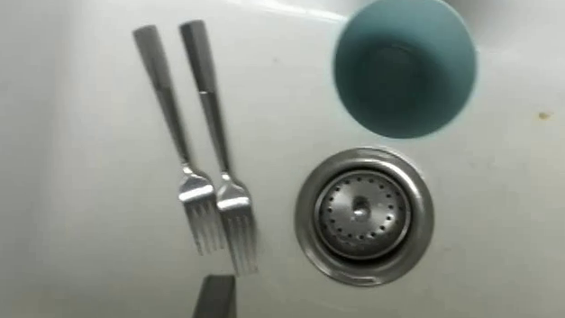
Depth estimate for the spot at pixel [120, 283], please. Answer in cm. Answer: 54.5cm.
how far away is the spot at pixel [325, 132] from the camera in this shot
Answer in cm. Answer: 54.5cm.
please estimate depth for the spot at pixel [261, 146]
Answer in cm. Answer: 54.8cm.
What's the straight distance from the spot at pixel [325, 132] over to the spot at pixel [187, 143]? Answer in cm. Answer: 11.4cm.
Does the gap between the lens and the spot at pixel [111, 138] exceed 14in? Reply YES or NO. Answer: YES.
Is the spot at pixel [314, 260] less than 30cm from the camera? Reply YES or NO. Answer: NO.
